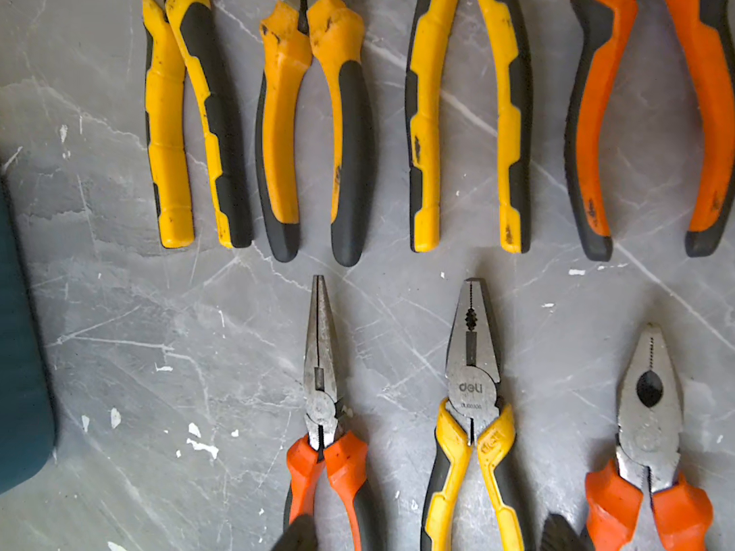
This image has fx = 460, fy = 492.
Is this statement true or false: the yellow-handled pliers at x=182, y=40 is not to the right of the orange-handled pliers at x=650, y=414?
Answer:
true
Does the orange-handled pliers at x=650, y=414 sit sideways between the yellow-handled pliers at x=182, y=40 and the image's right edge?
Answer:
yes
